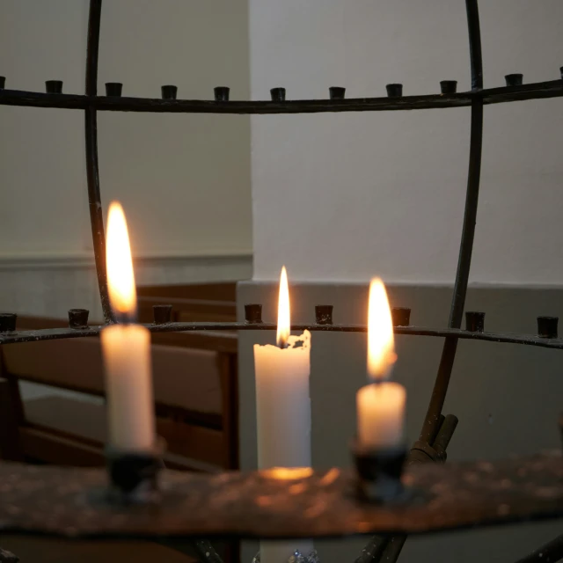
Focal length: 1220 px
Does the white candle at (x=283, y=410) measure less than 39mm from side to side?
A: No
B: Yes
B
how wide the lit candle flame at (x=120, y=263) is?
8mm
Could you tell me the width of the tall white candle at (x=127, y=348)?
12mm
